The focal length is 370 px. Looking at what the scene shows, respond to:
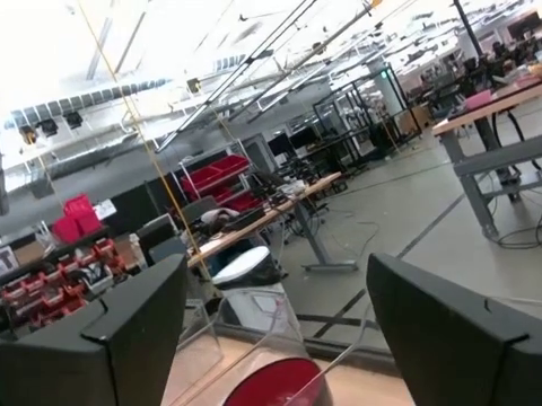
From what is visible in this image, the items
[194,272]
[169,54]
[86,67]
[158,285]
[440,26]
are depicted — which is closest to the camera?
[158,285]

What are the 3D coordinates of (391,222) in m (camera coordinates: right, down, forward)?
(1.141, 0.189, 3.585)

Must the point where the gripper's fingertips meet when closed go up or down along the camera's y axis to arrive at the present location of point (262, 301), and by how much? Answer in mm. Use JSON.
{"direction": "down", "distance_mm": 129}

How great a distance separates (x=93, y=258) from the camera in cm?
207.6

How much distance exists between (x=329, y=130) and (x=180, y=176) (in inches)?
87.90

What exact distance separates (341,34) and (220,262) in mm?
3816

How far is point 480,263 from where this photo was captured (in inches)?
85.47

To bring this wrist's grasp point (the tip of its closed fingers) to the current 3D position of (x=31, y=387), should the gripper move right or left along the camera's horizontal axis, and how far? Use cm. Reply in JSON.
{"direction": "left", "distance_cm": 2.8}

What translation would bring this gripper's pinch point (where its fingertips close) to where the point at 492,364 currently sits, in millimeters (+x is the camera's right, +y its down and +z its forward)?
(35, 8, -47)

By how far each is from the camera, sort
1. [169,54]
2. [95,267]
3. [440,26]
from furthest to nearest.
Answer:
[440,26] > [169,54] > [95,267]

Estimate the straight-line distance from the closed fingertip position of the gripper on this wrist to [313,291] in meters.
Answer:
2.897

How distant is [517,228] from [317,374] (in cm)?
248.0

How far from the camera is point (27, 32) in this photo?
2804 mm

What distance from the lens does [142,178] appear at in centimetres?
469.7

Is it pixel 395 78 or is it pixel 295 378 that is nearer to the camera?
pixel 295 378

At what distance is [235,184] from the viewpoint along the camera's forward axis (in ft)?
15.433

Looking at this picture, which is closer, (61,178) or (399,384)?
(399,384)

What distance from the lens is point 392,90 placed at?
519.8 centimetres

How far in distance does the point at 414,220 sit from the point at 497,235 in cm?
94.0

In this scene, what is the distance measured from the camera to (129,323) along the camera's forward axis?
0.209ft

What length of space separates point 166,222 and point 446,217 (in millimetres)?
2249

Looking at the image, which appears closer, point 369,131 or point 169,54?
point 169,54

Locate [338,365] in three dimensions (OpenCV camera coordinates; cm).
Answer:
(8.4, 20.6, 46.6)

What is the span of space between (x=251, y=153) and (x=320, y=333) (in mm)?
3230

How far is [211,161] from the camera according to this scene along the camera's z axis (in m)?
4.871

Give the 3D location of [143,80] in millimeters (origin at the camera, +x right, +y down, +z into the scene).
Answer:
(-1472, -1417, 4089)

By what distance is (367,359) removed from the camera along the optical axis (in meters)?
0.438
